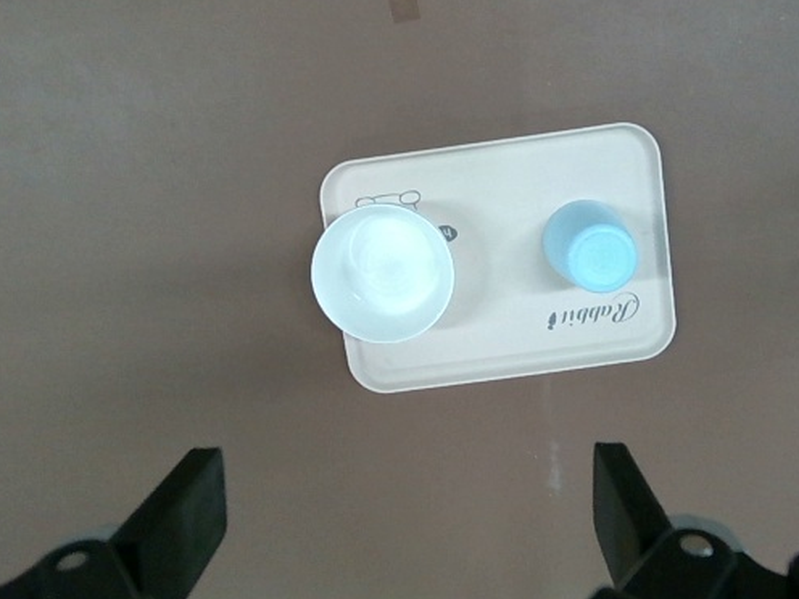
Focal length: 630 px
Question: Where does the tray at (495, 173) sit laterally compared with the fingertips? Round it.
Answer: 5 centimetres right

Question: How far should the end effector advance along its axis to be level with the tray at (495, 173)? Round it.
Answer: 41 centimetres

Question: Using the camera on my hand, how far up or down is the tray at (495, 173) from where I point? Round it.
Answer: 7 centimetres up

